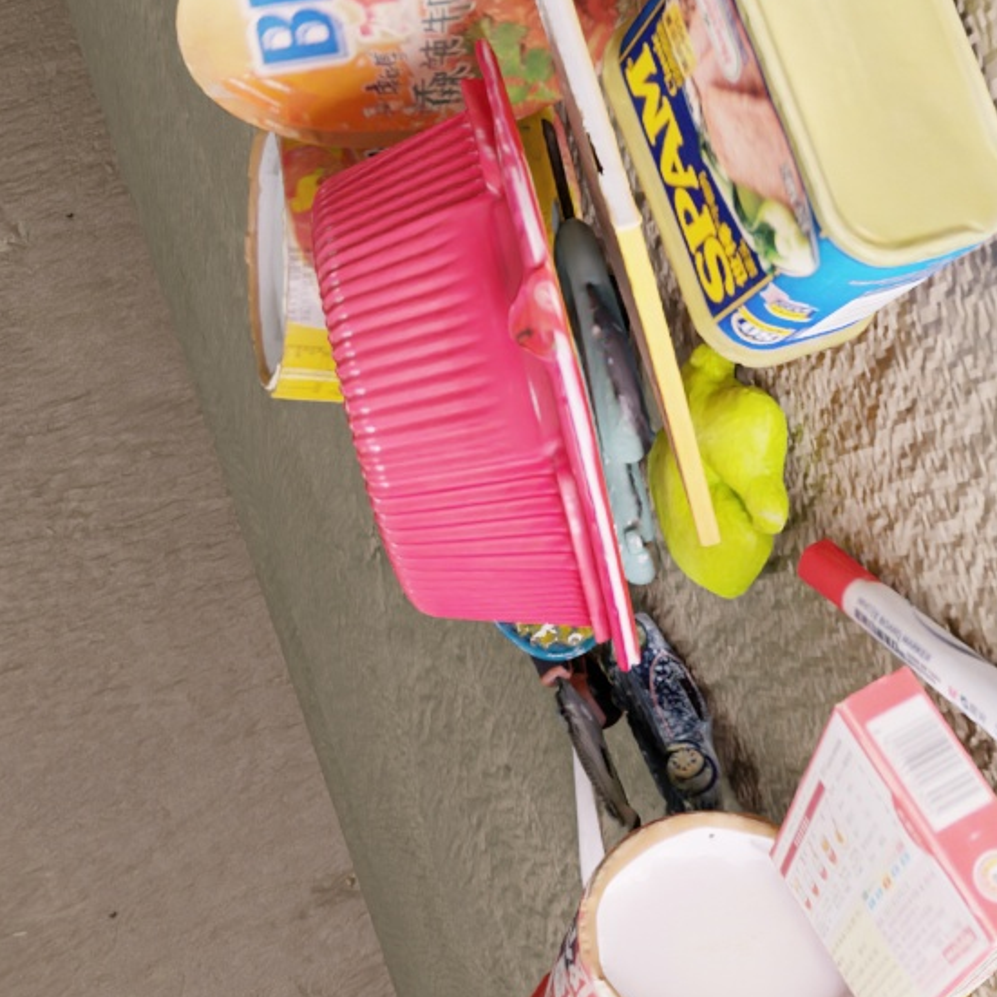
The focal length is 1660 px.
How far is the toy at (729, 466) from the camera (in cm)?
57.0
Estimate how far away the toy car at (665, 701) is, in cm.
70.3
